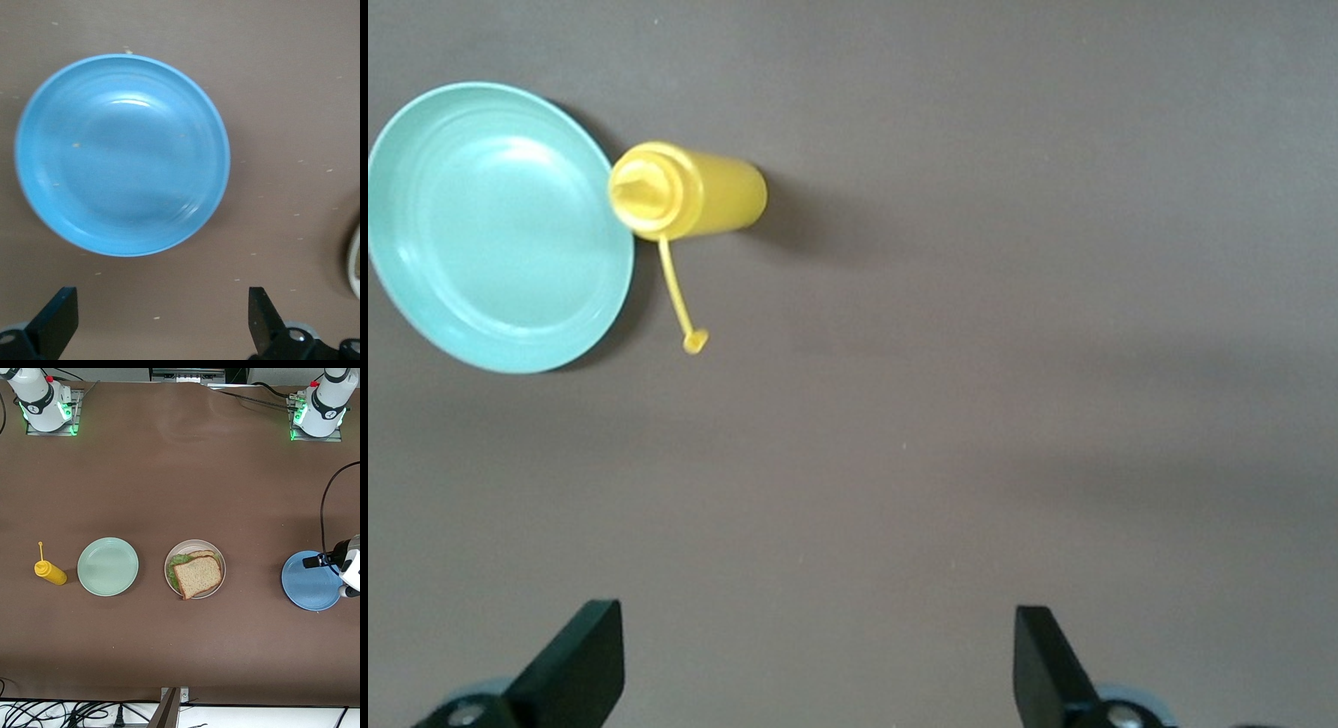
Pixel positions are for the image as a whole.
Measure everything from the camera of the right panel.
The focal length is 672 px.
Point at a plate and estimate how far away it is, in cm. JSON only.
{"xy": [493, 225], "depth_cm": 48.2}
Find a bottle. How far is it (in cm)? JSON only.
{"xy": [689, 192], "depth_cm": 32.9}
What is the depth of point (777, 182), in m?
0.455
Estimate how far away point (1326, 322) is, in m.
0.438
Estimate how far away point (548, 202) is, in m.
0.472
